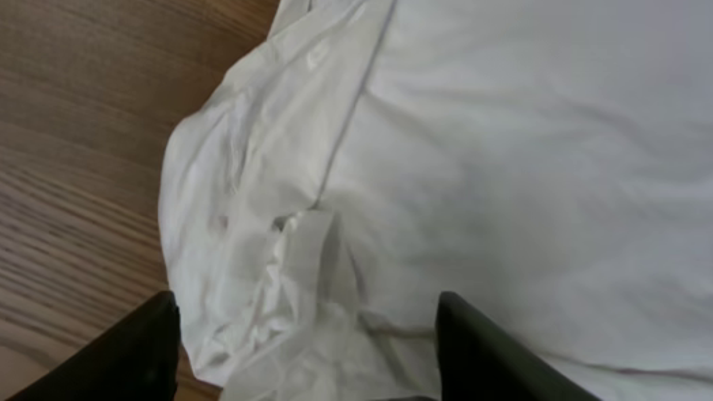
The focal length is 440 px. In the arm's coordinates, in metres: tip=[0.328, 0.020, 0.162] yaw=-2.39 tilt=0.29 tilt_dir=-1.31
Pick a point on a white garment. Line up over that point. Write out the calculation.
White garment: at (468, 137)
Where the gripper would land: (268, 154)
Offset right in the picture ≈ 0.128 m
Offset up in the picture ≈ 0.009 m
Picture right, in the arm's axes = (cos(yaw), sin(yaw)) = (cos(-2.39), sin(-2.39)) = (-0.731, -0.683)
Picture up, in the arm's axes = (-sin(yaw), cos(yaw)) = (0.683, -0.731)
Move = offset right · picture right + offset up · picture up = 0.128 · (-0.731, -0.683) + 0.009 · (0.683, -0.731) = (-0.087, -0.094) m
Goal = tip + move = (0.328, 0.020) + (-0.087, -0.094) = (0.241, -0.074) m
Distance to move = √((-0.087)² + (-0.094)²) = 0.128 m
Already lined up (within 0.02 m)? 0.128 ≥ 0.02, so no
